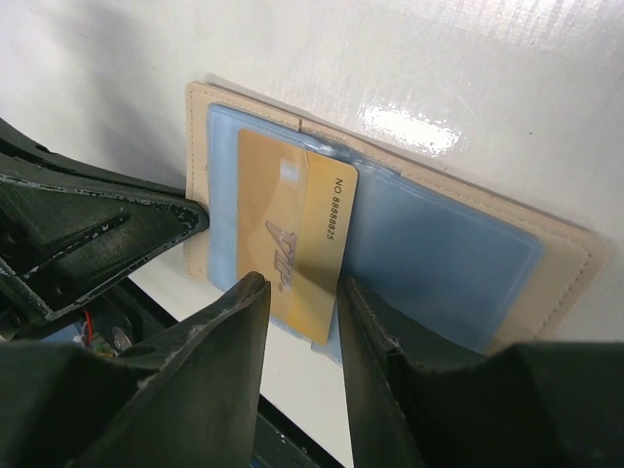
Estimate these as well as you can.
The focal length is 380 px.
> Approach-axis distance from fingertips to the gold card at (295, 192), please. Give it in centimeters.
~2.4 centimeters.
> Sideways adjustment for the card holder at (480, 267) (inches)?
Right 2.2 inches.
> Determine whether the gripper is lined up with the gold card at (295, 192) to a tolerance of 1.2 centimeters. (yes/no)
No.
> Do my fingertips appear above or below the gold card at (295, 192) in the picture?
Below.
